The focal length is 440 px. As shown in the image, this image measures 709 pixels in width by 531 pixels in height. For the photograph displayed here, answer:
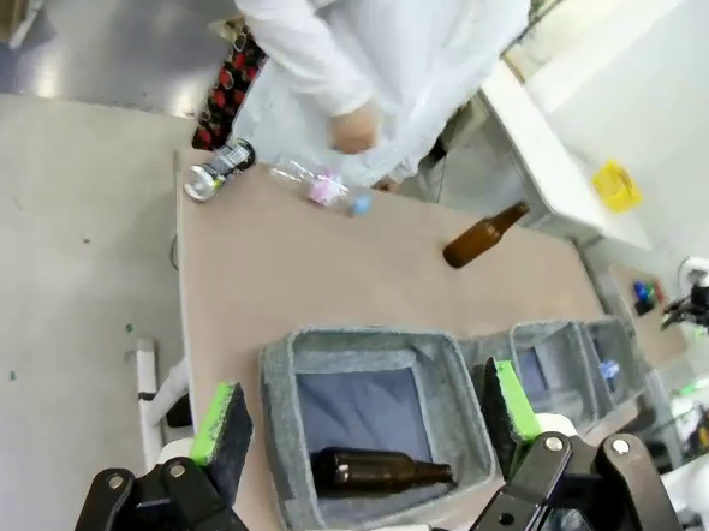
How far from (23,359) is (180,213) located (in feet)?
3.020

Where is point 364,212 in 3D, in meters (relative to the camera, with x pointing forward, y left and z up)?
(0.759, -0.018, 0.093)

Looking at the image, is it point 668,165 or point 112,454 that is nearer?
point 112,454

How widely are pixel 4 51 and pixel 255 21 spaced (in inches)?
71.33

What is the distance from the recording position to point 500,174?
91.66 inches

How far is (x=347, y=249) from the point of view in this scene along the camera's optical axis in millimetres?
688

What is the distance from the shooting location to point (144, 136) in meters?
1.628

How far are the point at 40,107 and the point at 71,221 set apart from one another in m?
0.597

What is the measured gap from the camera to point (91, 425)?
1.027 meters

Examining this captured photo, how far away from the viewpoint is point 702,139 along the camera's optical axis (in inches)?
93.02

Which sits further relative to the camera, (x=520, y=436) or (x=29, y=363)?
(x=29, y=363)

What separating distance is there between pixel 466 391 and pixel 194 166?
0.481m

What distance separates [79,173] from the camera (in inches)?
53.90

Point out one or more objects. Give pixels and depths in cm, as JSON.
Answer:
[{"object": "dark can", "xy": [216, 171], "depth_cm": 55.1}]

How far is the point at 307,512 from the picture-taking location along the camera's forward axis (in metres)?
0.375

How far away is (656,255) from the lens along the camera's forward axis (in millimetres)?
2866

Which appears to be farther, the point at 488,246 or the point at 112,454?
the point at 112,454

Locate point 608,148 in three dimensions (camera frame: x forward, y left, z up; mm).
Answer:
(2340, -1590, 730)
